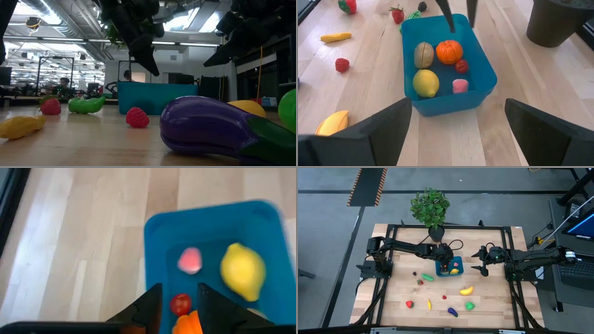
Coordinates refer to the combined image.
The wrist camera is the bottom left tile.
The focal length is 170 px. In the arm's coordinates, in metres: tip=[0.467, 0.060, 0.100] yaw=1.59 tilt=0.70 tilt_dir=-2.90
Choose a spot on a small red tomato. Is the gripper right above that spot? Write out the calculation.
Small red tomato: pixel (180, 303)
Spot straight below the gripper: (187, 302)
Error right in the picture ≈ -0.008 m
Error up in the picture ≈ -0.002 m
Picture right, in the arm's axes = (cos(yaw), sin(yaw)) = (cos(1.59), sin(1.59)) = (-0.019, 1.000)
Picture up, in the arm's axes = (-sin(yaw), cos(yaw)) = (-1.000, -0.019)
Move = error right × picture right + error up × picture up = -0.008 × (-0.019, 1.000) + (-0.002) × (-1.000, -0.019) = (0.002, -0.008) m
Goal = tip + move = (0.467, 0.060) + (0.002, -0.008) = (0.469, 0.052) m
Length of the move = √(0.002² + (-0.008)²) = 0.008 m
Lined up (within 0.02 m)? 0.008 < 0.02, so yes
